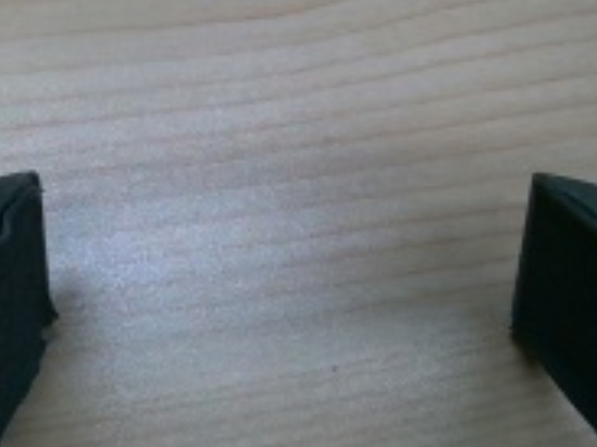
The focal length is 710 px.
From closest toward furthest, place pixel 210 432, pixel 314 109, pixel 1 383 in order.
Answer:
pixel 1 383 → pixel 210 432 → pixel 314 109

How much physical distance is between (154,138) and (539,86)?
0.069 m

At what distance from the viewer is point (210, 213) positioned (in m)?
0.113

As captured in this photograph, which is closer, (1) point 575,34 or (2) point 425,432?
(2) point 425,432

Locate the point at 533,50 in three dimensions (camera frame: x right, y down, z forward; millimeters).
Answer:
(43, -32, 135)

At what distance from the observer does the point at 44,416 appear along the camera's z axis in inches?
3.81

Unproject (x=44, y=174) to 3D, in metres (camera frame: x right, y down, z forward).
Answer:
(-0.042, -0.008, 0.113)

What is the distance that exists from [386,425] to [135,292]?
0.134ft

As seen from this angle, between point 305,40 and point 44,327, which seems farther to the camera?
point 305,40

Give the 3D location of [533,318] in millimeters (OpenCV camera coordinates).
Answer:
(30, 12, 98)

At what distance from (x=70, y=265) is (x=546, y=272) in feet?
0.220

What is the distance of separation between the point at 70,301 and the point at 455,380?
0.057 m

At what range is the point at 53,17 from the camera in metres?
0.127

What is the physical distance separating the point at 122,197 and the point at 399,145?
4.7 centimetres

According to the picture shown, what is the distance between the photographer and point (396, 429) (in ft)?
0.334

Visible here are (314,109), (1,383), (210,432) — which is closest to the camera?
(1,383)

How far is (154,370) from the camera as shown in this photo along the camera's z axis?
10.1cm

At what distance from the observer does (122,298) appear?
0.105 m

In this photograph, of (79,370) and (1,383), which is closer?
(1,383)

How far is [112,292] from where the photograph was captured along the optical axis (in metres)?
0.105

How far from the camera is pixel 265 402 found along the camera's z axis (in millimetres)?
101

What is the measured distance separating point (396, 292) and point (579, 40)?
0.063 m

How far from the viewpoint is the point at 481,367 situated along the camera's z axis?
0.107 metres
